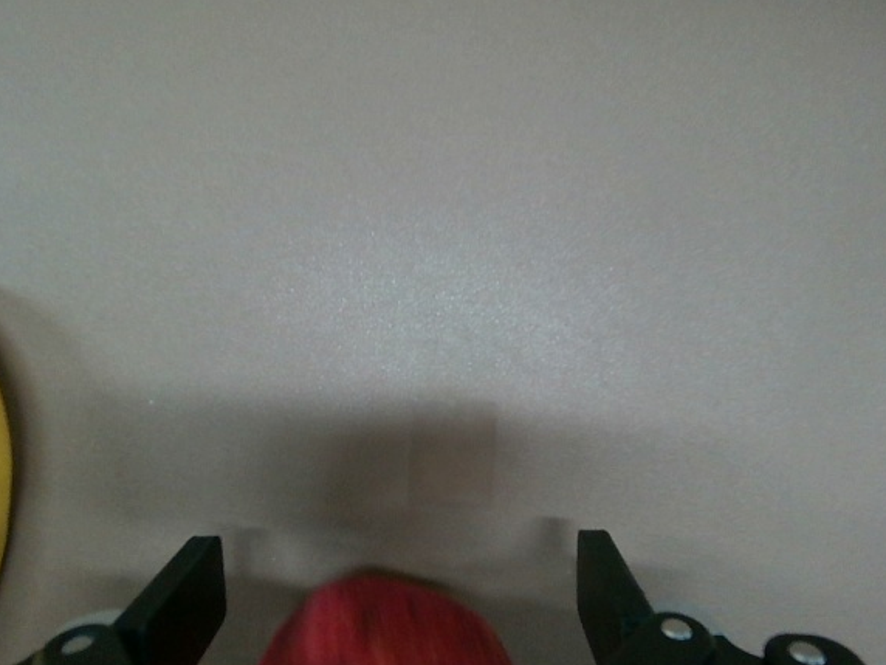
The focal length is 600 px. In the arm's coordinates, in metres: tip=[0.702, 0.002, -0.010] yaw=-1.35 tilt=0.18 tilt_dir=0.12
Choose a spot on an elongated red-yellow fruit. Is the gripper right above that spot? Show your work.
Elongated red-yellow fruit: at (369, 630)
Where the gripper would land: (403, 546)
Offset right in the picture: about -0.006 m
Offset up in the picture: about -0.009 m
Picture right, in the arm's axes = (cos(yaw), sin(yaw)) = (cos(-1.35), sin(-1.35)) = (0.219, -0.976)
Picture up, in the arm's axes = (-sin(yaw), cos(yaw)) = (0.976, 0.219)
Move = offset right * picture right + offset up * picture up = -0.006 * (0.219, -0.976) + (-0.009) * (0.976, 0.219) = (-0.010, 0.004) m
Target = tip + move = (0.702, 0.002) + (-0.010, 0.004) = (0.692, 0.006) m
Length of the move = sqrt((-0.010)^2 + 0.004^2) = 0.011 m
Lined up (within 0.02 m)? 0.011 < 0.02, so yes
